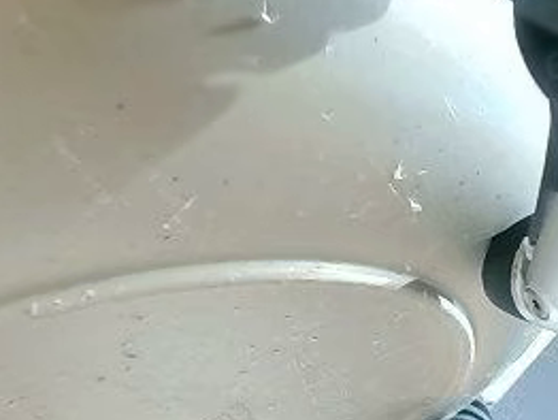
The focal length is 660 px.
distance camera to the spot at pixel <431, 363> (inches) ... 5.4
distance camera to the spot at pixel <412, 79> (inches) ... 3.4
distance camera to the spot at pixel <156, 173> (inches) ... 3.3
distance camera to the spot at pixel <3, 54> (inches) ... 2.9
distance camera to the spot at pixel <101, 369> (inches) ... 4.2
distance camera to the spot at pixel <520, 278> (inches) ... 4.1
